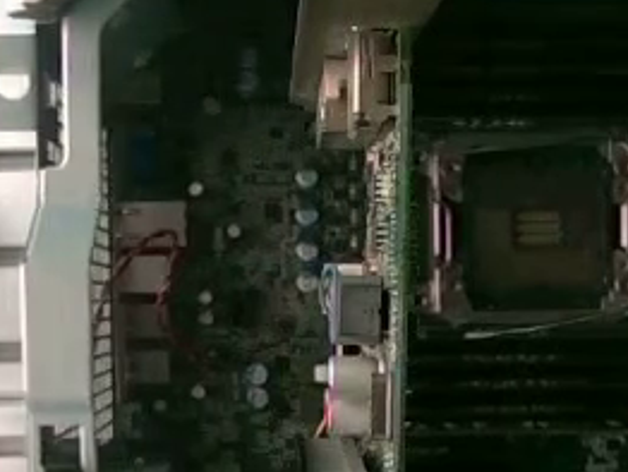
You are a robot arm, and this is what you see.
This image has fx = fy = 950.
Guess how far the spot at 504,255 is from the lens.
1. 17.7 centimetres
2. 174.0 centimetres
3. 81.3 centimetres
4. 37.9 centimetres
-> 4
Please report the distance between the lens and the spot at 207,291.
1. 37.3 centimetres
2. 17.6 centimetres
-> 1
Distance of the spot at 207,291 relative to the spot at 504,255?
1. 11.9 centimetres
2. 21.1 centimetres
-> 1
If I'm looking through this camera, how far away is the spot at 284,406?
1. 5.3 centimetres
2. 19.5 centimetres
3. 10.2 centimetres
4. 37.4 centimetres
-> 4
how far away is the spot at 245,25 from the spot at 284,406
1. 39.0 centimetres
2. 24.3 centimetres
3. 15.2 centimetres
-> 3
